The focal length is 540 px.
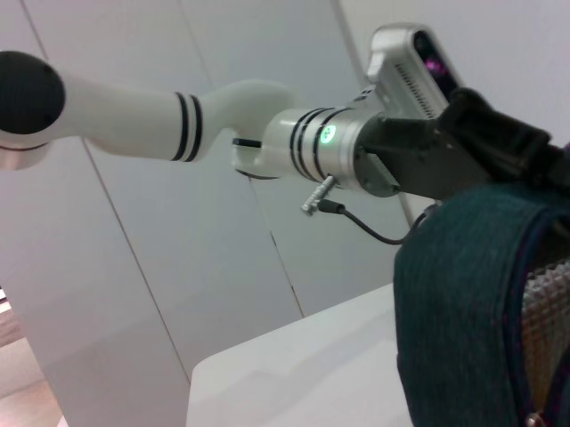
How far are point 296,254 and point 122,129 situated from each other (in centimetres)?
102.6

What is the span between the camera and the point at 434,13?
871 mm

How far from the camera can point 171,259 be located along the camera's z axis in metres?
1.46

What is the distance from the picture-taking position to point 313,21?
1.32m

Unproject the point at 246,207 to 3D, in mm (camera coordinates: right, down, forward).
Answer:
(-119, -20, 1427)

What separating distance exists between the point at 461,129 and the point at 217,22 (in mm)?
1154

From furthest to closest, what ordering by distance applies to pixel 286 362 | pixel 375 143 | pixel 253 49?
pixel 253 49
pixel 286 362
pixel 375 143

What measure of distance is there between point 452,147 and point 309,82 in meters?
1.09

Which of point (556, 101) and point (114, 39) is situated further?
point (114, 39)

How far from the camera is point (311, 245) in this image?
1444 millimetres

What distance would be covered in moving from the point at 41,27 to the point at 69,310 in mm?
740

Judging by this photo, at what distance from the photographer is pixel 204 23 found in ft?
4.36

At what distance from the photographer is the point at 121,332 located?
1500 millimetres

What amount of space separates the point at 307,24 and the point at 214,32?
0.23 m

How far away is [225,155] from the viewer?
1.40 meters

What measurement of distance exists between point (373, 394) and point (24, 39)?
125.7cm

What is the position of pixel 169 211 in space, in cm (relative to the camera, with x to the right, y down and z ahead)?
(-32.2, -1.1, 143.3)

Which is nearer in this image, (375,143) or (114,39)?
(375,143)

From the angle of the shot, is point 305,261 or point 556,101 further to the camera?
point 305,261

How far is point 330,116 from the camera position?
1.408 ft

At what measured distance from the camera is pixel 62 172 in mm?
1413

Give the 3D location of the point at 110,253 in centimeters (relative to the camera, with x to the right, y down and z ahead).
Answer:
(-48.4, 10.2, 145.6)

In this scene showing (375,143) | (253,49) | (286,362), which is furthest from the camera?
(253,49)
